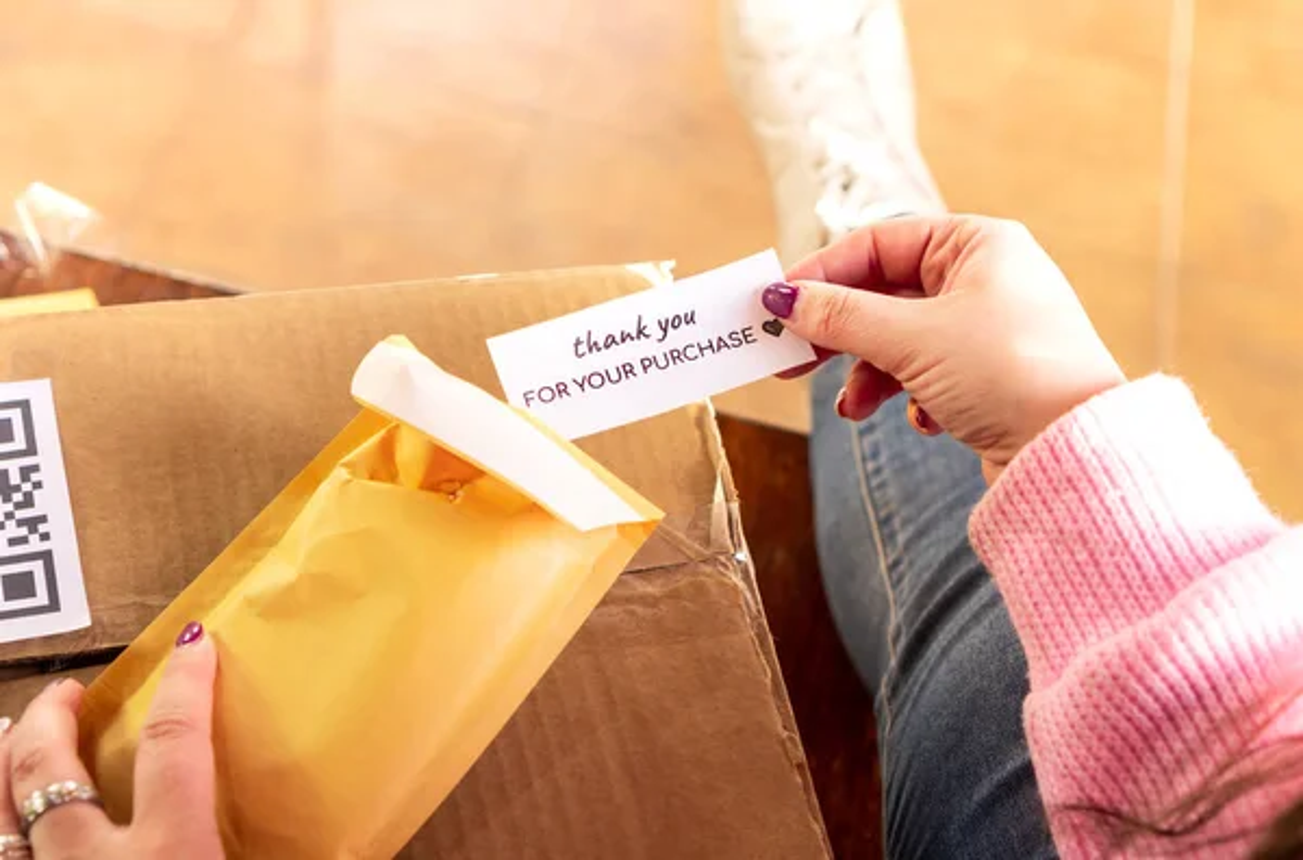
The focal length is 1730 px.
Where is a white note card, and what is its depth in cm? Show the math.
Position in the image: (650, 350)
Edge pixels: (502, 385), (776, 320)
Size in the image = √((776 − 502)² + (385 − 320)²) = 282 px
Physical size ≈ 9.0 cm
Depth = focal length × physical size / size in the image = 1730 × 9.0 / 282 = 55.2 cm
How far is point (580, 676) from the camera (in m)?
0.551
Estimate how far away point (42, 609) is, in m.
0.539
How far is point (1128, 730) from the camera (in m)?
0.477
